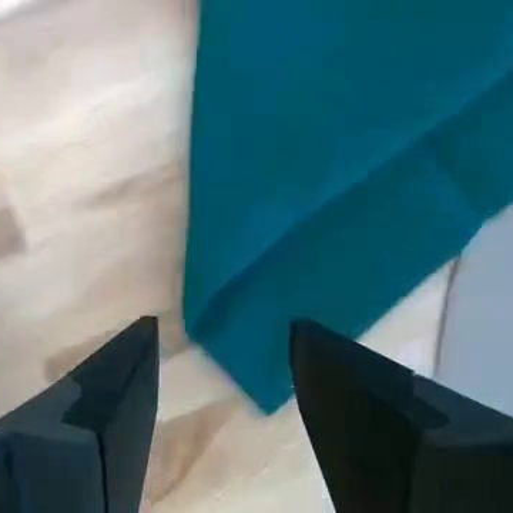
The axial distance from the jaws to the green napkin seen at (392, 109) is 0.10m.
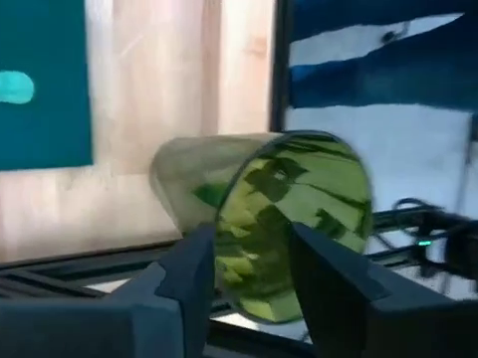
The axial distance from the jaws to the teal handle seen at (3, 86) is 0.12m.
